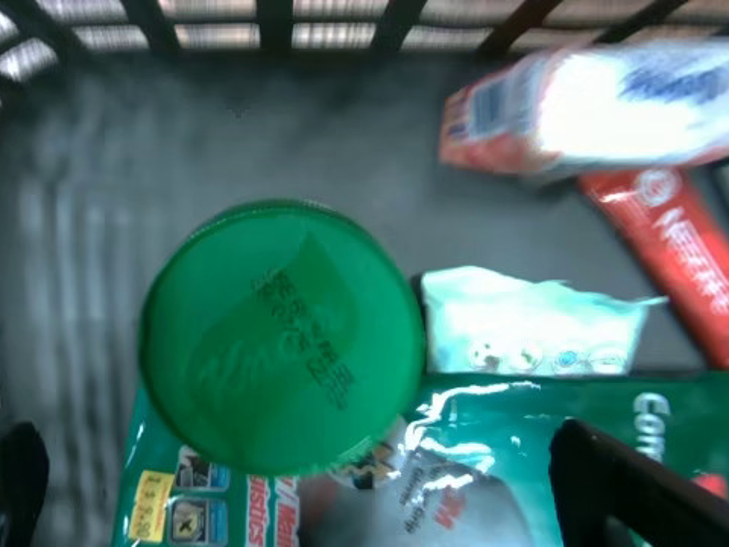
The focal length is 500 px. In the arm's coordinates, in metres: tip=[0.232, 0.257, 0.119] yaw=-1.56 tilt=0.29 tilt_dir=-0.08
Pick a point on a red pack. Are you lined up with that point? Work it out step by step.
Red pack: at (649, 199)
Going straight down, the gripper lands at: (293, 412)
Offset right in the picture ≈ 0.136 m
Offset up in the picture ≈ 0.048 m
Picture right, in the arm's axes = (cos(yaw), sin(yaw)) = (cos(-1.56), sin(-1.56)) = (0.011, -1.000)
Picture up, in the arm's axes = (-sin(yaw), cos(yaw)) = (1.000, 0.011)
Move = offset right × picture right + offset up × picture up = 0.136 × (0.011, -1.000) + 0.048 × (1.000, 0.011) = (0.049, -0.135) m
Goal = tip + move = (0.232, 0.257) + (0.049, -0.135) = (0.281, 0.122) m
Distance to move = √(0.049² + (-0.135)²) = 0.144 m
Lined up (within 0.02 m)? 0.144 ≥ 0.02, so no
